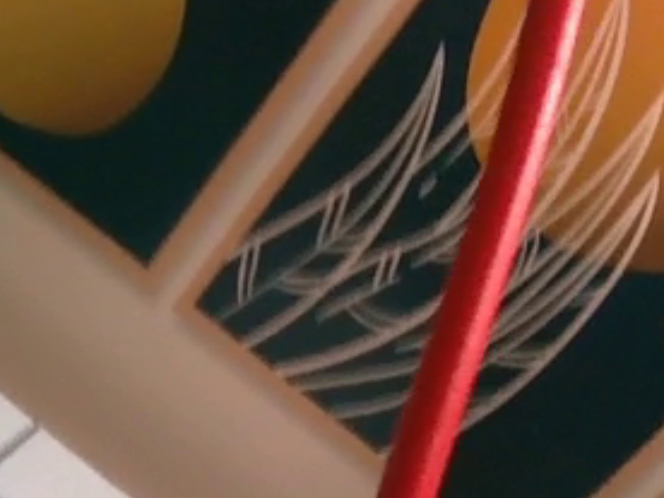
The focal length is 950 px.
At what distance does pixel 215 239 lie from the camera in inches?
26.65

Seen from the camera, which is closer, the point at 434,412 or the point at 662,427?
the point at 434,412

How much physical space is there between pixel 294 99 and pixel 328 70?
0.095 ft

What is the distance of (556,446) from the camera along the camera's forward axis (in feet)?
2.176

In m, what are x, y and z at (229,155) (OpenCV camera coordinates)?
(-0.071, -0.063, 0.665)

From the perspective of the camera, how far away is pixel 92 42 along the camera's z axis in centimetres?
66.6

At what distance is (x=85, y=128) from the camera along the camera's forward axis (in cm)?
67.8

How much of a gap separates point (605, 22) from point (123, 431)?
43.7cm

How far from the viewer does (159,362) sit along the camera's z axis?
0.698 metres

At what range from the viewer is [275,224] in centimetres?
66.9

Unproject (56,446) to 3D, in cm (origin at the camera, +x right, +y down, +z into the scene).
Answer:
(-18.8, 13.4, 63.0)

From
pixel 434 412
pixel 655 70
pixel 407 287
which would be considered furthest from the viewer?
pixel 407 287

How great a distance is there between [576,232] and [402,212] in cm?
11.4

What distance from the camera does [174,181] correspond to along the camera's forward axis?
67.4 centimetres

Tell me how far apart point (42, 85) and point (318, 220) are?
0.710 feet

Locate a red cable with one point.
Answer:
(448, 350)

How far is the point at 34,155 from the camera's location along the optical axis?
0.686 m

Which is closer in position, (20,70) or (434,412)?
(434,412)
